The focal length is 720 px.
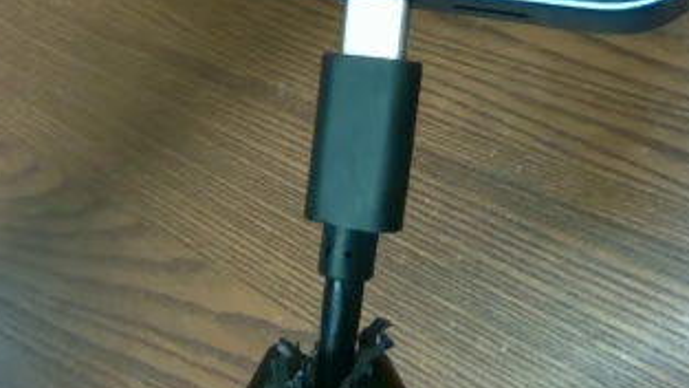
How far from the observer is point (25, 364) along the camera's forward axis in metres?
0.39

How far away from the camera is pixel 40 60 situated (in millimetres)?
445

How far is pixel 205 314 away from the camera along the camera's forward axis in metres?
0.34

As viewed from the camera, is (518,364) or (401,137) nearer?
(401,137)

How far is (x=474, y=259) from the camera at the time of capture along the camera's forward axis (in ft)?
0.96

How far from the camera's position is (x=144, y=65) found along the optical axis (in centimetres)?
40.2

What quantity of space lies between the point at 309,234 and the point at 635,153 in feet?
0.47

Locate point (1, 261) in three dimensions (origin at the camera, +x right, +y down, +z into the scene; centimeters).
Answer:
(-19.7, 3.8, 41.6)

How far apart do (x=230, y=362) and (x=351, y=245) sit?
0.849 ft

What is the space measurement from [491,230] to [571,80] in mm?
70

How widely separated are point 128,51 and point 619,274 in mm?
291

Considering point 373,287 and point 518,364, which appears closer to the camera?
point 518,364

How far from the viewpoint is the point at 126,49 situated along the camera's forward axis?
412 mm

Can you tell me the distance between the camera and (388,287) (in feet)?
1.00

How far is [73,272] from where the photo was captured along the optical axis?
1.273 ft

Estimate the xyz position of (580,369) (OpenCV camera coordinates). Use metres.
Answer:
(0.086, 0.063, 0.266)

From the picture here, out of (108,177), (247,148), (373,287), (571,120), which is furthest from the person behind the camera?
(108,177)

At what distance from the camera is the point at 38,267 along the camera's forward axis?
401 mm

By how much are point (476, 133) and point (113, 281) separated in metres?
0.20

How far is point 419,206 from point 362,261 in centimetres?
22.1

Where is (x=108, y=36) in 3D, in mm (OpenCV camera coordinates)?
(-141, -95, 421)

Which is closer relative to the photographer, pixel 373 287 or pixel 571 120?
pixel 571 120

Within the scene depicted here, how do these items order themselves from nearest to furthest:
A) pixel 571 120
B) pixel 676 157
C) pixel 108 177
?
1. pixel 676 157
2. pixel 571 120
3. pixel 108 177
